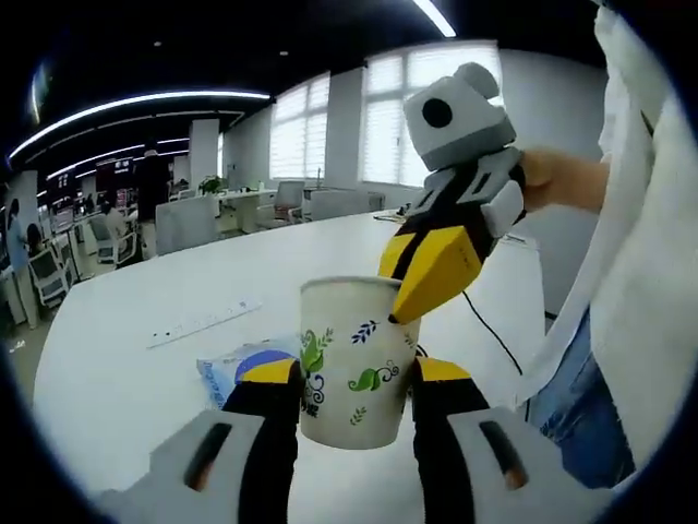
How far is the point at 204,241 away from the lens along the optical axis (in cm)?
130.9

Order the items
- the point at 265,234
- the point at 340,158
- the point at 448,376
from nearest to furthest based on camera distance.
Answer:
the point at 448,376 < the point at 265,234 < the point at 340,158

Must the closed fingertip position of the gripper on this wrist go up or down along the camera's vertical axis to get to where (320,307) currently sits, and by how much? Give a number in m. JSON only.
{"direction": "up", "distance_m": 0.030}

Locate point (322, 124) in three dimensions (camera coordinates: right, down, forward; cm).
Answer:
(-50.8, -200.6, 300.6)

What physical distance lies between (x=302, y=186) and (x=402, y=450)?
10.080 feet

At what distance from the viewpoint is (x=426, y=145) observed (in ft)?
0.501

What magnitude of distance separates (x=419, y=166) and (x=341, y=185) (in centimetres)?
115.8

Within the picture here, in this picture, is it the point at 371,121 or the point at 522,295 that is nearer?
the point at 522,295

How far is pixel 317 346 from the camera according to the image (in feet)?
0.302

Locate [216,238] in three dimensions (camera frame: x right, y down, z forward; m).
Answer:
(-0.959, -0.141, 1.369)

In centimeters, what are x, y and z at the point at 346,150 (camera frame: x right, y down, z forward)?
(-13.1, -143.9, 280.5)

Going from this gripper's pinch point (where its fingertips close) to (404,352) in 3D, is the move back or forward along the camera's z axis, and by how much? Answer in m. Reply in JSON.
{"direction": "back", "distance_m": 0.029}

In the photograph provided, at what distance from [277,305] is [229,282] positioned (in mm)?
195

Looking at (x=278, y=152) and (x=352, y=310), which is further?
(x=278, y=152)

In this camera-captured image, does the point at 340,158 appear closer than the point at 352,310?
No

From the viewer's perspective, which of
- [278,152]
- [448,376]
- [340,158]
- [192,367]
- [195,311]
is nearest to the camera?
[448,376]

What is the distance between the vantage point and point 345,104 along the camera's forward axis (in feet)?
8.564

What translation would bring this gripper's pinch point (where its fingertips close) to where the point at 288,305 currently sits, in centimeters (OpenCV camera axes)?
(-15.0, 5.3, 37.2)

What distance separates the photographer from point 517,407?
0.753ft

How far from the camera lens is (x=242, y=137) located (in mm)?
4765

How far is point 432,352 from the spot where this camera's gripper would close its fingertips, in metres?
0.306

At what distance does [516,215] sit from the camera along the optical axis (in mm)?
104

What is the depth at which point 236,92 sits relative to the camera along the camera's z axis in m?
2.851

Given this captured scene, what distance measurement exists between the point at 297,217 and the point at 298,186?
51.3cm

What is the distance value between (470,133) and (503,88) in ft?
7.700

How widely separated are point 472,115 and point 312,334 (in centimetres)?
15.9

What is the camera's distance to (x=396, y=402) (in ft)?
0.303
